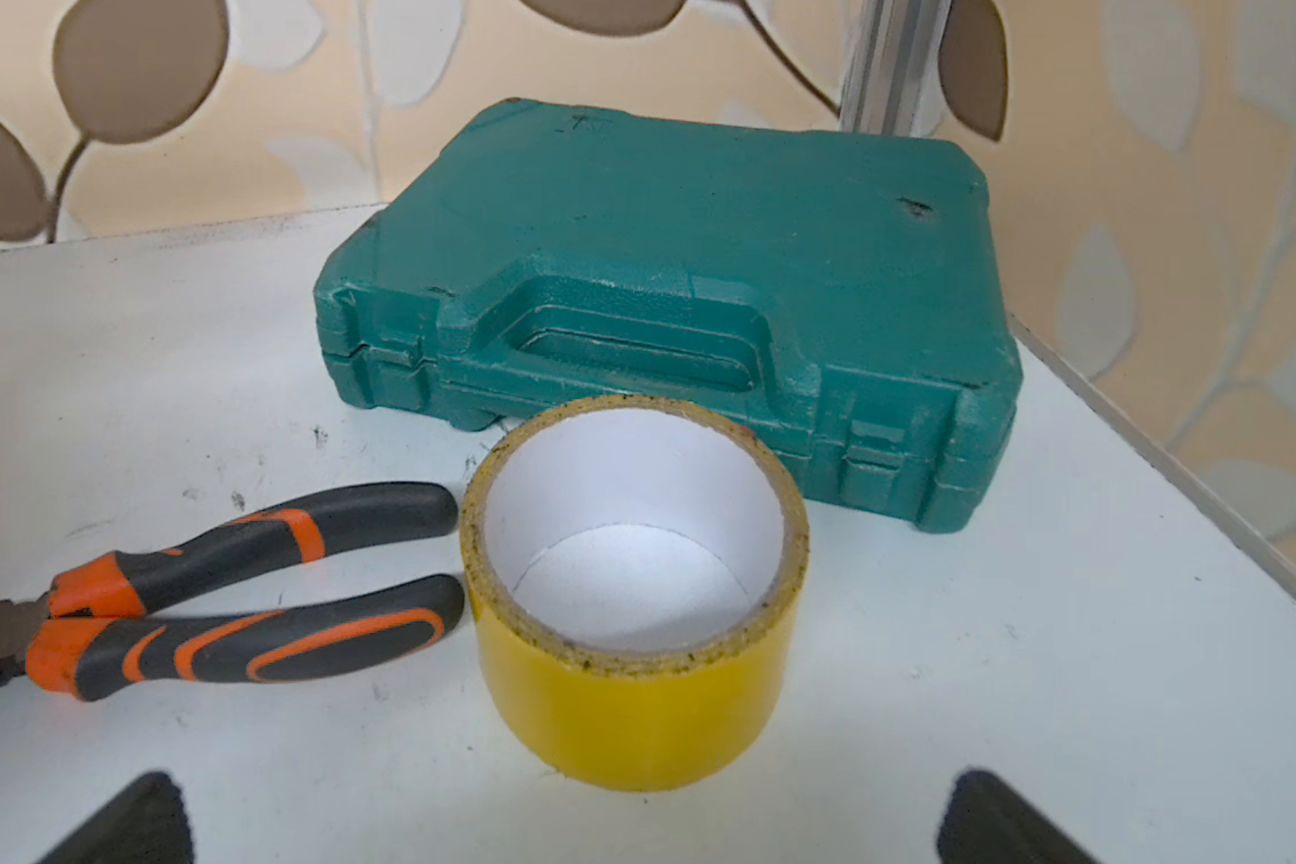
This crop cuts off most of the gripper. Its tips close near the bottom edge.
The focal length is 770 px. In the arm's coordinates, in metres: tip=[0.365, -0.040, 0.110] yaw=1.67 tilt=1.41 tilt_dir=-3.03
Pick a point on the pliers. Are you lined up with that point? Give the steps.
Pliers: pixel (173, 575)
Where the gripper would land if it went straight down: below the image
Offset right in the image ~ -0.122 m
Offset up in the image ~ 0.109 m
Image right, in the arm's axes = (cos(yaw), sin(yaw)) = (cos(1.67), sin(1.67)) = (-0.099, 0.995)
Image up, in the arm's axes = (-sin(yaw), cos(yaw)) = (-0.995, -0.099)
Move = offset right * image right + offset up * image up = -0.122 * (-0.099, 0.995) + 0.109 * (-0.995, -0.099) = (-0.096, -0.132) m
Goal = tip + move = (0.365, -0.040) + (-0.096, -0.132) = (0.269, -0.172) m
Distance to move = sqrt((-0.096)**2 + (-0.132)**2) = 0.163 m
Lined up (within 0.02 m)? 0.163 >= 0.02, so no
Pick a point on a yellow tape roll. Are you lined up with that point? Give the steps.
Yellow tape roll: pixel (639, 586)
Where the gripper would land if it went straight down: below the image
Offset right in the image ~ 0.019 m
Offset up in the image ~ 0.111 m
Image right, in the arm's axes = (cos(yaw), sin(yaw)) = (cos(1.67), sin(1.67)) = (-0.099, 0.995)
Image up, in the arm's axes = (-sin(yaw), cos(yaw)) = (-0.995, -0.099)
Move = offset right * image right + offset up * image up = 0.019 * (-0.099, 0.995) + 0.111 * (-0.995, -0.099) = (-0.112, 0.008) m
Goal = tip + move = (0.365, -0.040) + (-0.112, 0.008) = (0.253, -0.032) m
Distance to move = sqrt((-0.112)**2 + 0.008**2) = 0.112 m
Lined up (within 0.02 m)? 0.112 >= 0.02, so no
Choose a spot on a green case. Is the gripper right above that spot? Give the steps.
Green case: pixel (669, 303)
Where the gripper would land if it went straight down: below the image
Offset right in the image ~ 0.035 m
Offset up in the image ~ 0.188 m
Image right, in the arm's axes = (cos(yaw), sin(yaw)) = (cos(1.67), sin(1.67)) = (-0.099, 0.995)
Image up, in the arm's axes = (-sin(yaw), cos(yaw)) = (-0.995, -0.099)
Move = offset right * image right + offset up * image up = 0.035 * (-0.099, 0.995) + 0.188 * (-0.995, -0.099) = (-0.191, 0.016) m
Goal = tip + move = (0.365, -0.040) + (-0.191, 0.016) = (0.174, -0.024) m
Distance to move = sqrt((-0.191)**2 + 0.016**2) = 0.192 m
Lined up (within 0.02 m)? 0.192 >= 0.02, so no
